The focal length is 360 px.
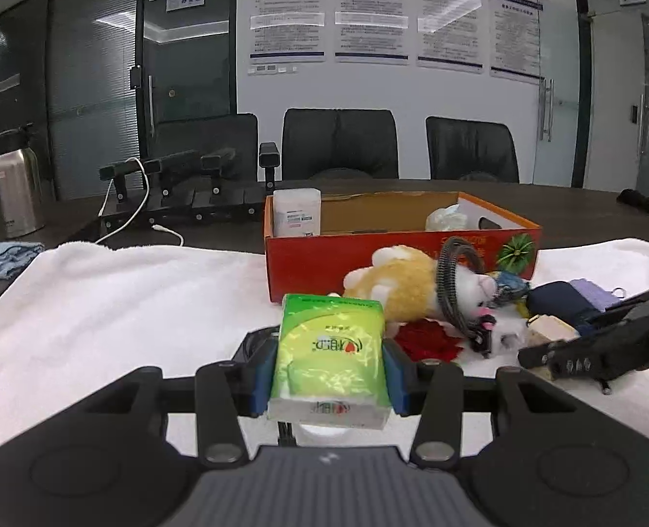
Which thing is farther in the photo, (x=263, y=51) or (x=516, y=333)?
(x=263, y=51)

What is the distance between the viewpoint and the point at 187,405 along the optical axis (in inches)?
3.67

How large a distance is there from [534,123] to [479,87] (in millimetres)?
626

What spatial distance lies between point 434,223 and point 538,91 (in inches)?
121.56

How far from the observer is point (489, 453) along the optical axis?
56 millimetres

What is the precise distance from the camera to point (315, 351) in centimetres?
13.7

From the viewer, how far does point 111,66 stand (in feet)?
8.091

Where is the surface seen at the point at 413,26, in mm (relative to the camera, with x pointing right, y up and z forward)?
(712, 1913, 2410)

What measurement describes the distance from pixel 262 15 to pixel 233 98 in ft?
2.420

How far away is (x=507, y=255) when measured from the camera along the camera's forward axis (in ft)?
1.246

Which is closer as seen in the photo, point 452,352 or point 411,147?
point 452,352

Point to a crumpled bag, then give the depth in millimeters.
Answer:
(445, 221), 503 millimeters

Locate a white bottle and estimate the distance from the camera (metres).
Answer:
(297, 213), 0.493 metres

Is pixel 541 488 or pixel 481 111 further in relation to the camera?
pixel 481 111

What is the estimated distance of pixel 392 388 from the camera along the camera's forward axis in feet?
0.384

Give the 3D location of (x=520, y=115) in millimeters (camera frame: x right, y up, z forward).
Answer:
(1734, 1310, 2675)

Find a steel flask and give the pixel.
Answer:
[18,189]

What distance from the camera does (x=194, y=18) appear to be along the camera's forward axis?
7.768 feet

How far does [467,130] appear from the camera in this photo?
156.6cm

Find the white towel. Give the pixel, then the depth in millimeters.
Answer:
[105, 301], 364 millimeters

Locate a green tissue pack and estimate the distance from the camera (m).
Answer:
(331,354), 0.137 m

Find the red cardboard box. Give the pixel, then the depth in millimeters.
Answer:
[313,264], 350 millimeters

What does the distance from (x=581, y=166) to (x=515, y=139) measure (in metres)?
0.871
